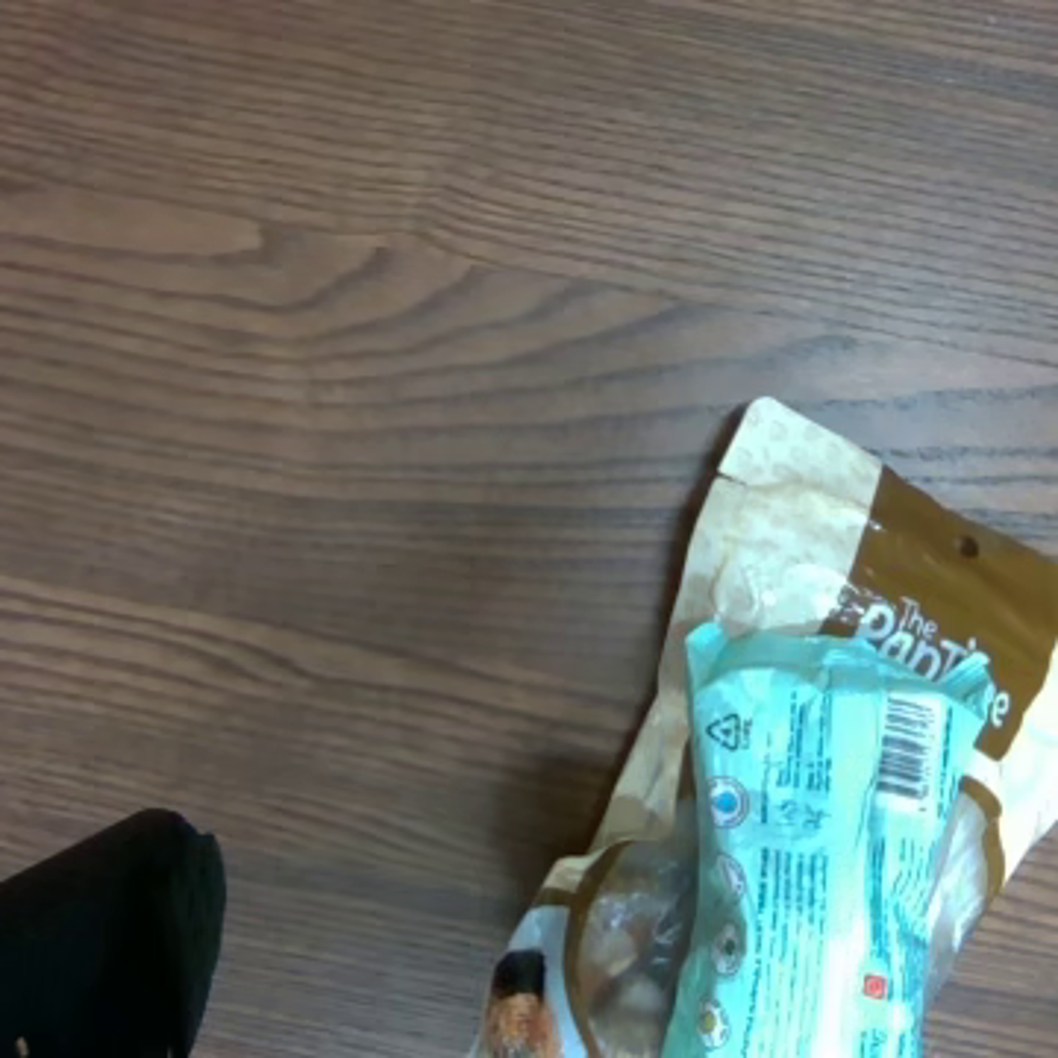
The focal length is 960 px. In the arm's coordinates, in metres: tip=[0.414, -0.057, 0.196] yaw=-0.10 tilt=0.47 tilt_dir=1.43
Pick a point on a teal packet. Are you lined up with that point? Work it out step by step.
Teal packet: pixel (830, 736)
Spot straight below the gripper: (643, 650)
Offset right in the image: about 0.047 m
Offset up in the image: about -0.015 m
Image right, in the arm's axes = (cos(yaw), sin(yaw)) = (cos(-0.10), sin(-0.10)) = (0.995, -0.100)
Image up, in the arm's axes = (-sin(yaw), cos(yaw)) = (0.100, 0.995)
Move = offset right * image right + offset up * image up = 0.047 * (0.995, -0.100) + (-0.015) * (0.100, 0.995) = (0.045, -0.020) m
Target = tip + move = (0.414, -0.057) + (0.045, -0.020) = (0.459, -0.077) m
Distance to move = sqrt(0.045^2 + (-0.020)^2) = 0.049 m
Lined up (within 0.02 m)? 0.049 >= 0.02, so no
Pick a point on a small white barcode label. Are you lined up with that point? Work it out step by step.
Small white barcode label: pixel (909, 739)
Spot straight below the gripper: (643, 650)
Offset right in the image: about 0.067 m
Offset up in the image: about -0.015 m
Image right, in the arm's axes = (cos(yaw), sin(yaw)) = (cos(-0.10), sin(-0.10)) = (0.995, -0.100)
Image up, in the arm's axes = (-sin(yaw), cos(yaw)) = (0.100, 0.995)
Move = offset right * image right + offset up * image up = 0.067 * (0.995, -0.100) + (-0.015) * (0.100, 0.995) = (0.065, -0.022) m
Target = tip + move = (0.414, -0.057) + (0.065, -0.022) = (0.479, -0.079) m
Distance to move = sqrt(0.065^2 + (-0.022)^2) = 0.069 m
Lined up (within 0.02 m)? 0.069 >= 0.02, so no
